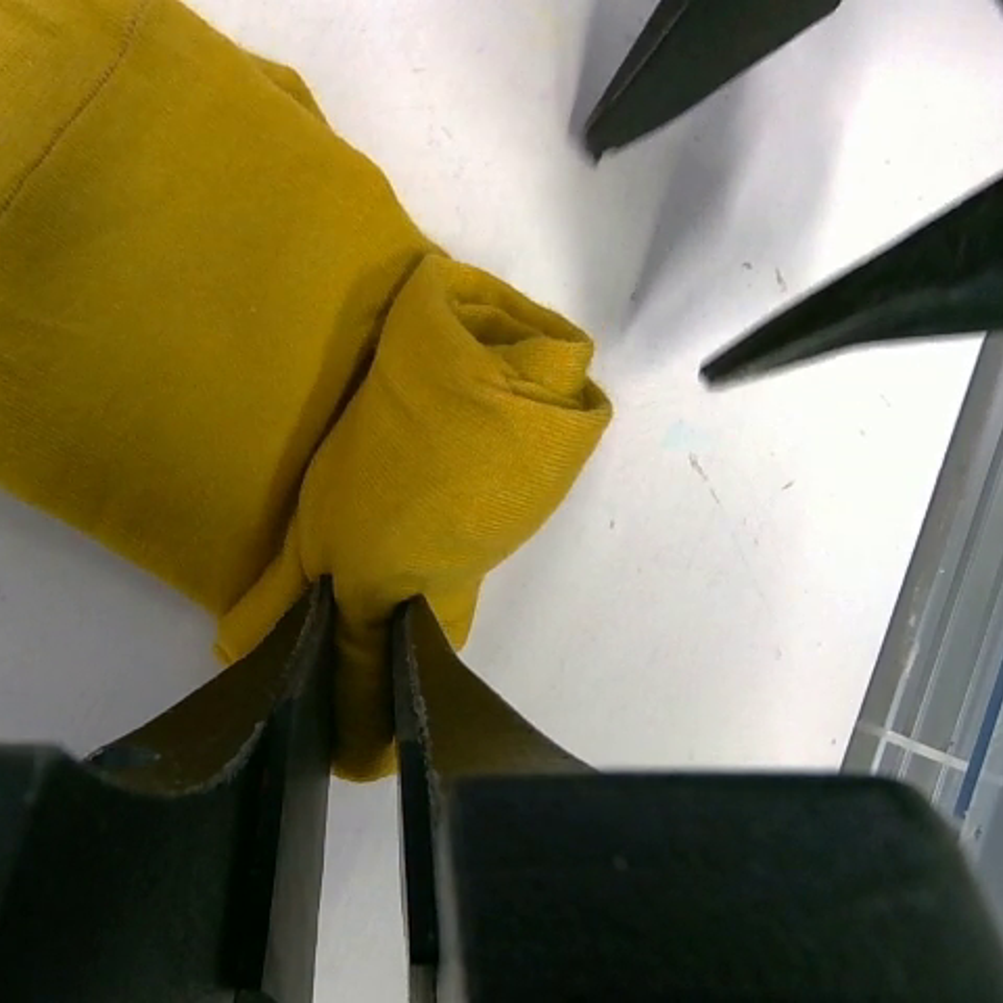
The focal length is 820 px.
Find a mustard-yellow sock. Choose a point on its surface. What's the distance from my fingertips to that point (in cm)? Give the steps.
Where the fingertips would meet: at (365, 604), depth ≈ 14.9 cm
Mustard-yellow sock: at (105, 270), depth ≈ 13.1 cm
Forward = object depth − fingertip depth = 13.1 − 14.9 = -1.8 cm
Right of the fingertips ≈ -4.1 cm
Down from the fingertips ≈ -5.6 cm
Total distance = √(forward² + right² + down²) = √((-1.8)² + (-4.1)² + (-5.6)²) = 7.2 cm
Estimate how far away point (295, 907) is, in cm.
9.3
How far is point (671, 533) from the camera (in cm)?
21.6
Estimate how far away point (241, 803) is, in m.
0.062
